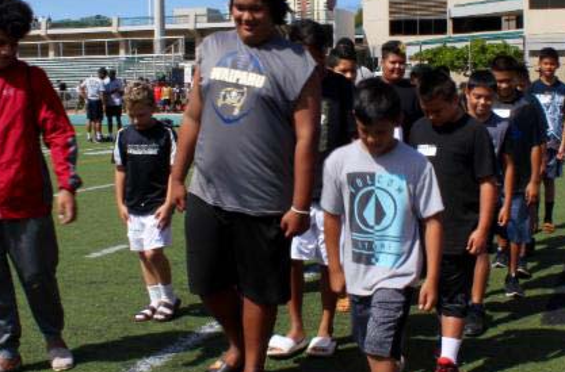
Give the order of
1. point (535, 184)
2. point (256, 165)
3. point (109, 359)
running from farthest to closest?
point (535, 184) > point (109, 359) > point (256, 165)

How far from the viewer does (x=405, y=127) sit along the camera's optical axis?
21.9 feet

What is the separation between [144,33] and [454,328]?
7624 cm

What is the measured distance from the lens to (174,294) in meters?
6.26

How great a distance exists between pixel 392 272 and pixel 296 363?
152 cm

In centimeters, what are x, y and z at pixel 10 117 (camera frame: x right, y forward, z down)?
(-136, 470, -35)

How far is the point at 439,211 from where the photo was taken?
3785 millimetres

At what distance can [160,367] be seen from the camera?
5031mm

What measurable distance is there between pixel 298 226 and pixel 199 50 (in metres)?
0.99

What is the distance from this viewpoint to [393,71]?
6916 mm

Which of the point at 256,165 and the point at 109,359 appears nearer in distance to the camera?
the point at 256,165

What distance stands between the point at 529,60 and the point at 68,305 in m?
43.6

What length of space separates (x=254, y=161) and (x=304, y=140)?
0.82 ft

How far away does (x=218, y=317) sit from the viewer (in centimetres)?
461

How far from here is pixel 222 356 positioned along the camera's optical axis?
15.9 ft

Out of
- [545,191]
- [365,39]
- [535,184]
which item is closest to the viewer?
[535,184]

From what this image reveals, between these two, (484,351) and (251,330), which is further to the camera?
(484,351)

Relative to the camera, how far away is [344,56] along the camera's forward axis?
625 centimetres

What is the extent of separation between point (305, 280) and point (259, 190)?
309 cm

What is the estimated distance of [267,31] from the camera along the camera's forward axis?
4218mm

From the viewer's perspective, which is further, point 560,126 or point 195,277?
point 560,126

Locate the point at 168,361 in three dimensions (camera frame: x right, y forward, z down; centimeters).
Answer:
(-62, 512, 96)

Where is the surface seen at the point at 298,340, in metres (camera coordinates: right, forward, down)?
(0.09, 5.29, 0.87)
